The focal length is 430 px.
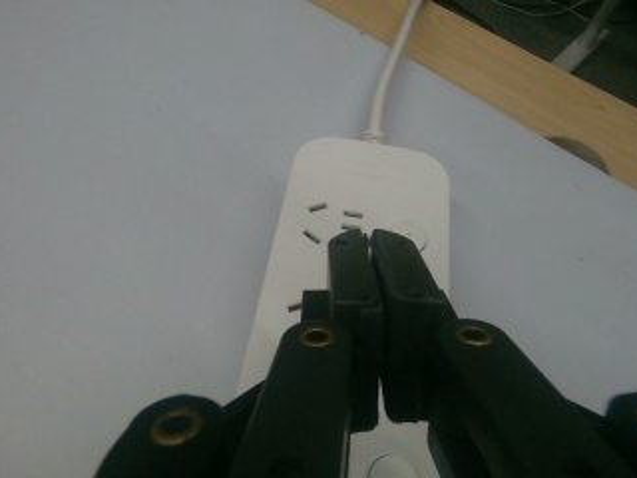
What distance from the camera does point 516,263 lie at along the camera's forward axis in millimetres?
202

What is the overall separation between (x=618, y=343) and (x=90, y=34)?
0.33 m

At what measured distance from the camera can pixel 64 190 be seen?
0.20 metres

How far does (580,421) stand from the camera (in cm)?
5.3

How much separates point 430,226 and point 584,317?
8.7 centimetres

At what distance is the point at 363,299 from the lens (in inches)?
2.97

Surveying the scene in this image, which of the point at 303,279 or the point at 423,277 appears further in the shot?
the point at 303,279

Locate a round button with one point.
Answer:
(415, 232)

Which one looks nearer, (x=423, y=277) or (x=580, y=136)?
(x=423, y=277)

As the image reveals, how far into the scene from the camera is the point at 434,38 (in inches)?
12.40

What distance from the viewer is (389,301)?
7.5 cm

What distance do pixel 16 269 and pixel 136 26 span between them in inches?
6.73

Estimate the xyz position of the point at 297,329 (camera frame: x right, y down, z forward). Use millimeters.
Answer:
(-4, 15, 73)

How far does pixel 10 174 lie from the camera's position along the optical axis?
0.21 metres

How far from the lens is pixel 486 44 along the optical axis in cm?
31.6

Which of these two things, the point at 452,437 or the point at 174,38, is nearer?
the point at 452,437

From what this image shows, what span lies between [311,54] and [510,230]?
6.21 inches

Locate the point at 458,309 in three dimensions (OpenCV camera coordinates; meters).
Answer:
(0.061, 0.031, 0.187)
